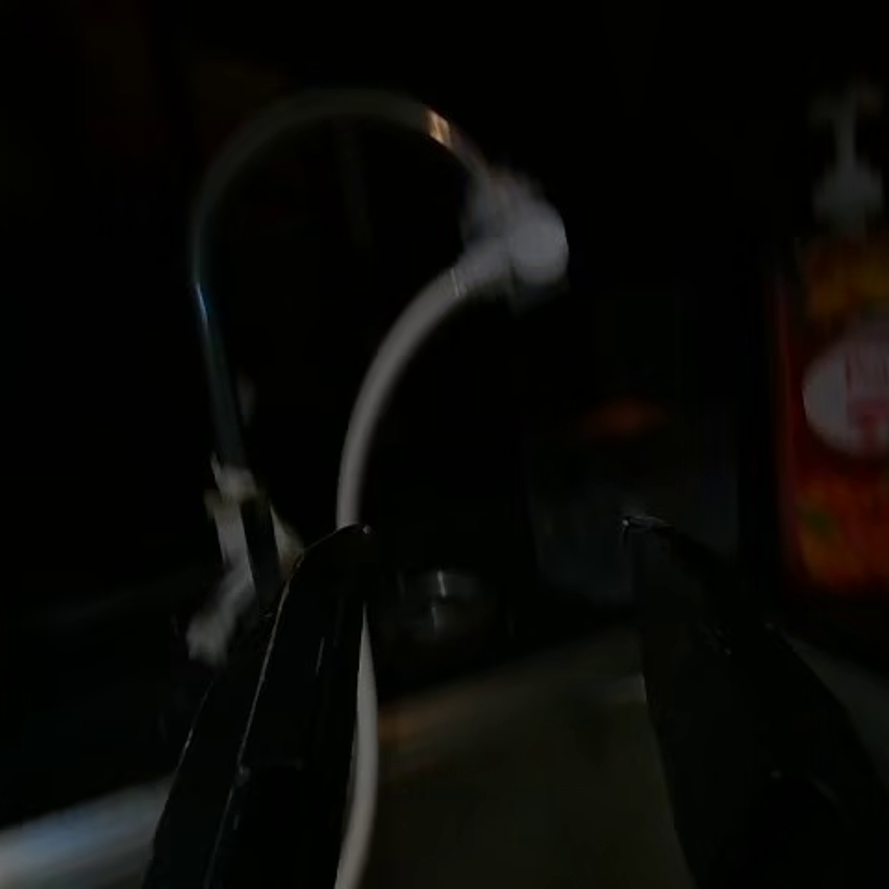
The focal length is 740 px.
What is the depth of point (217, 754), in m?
0.067
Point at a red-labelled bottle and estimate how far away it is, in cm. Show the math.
Position in the image: (862, 417)
Endpoints: (855, 88), (869, 595)
Size in pixels = √((869 − 855)² + (595 − 88)²) = 507 px
True size ≈ 29.2 cm
Distance from the camera = focal length × true size ÷ size in pixels = 740 × 29.2 ÷ 507 = 42.6 cm
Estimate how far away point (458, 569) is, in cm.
49.4
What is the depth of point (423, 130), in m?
0.346
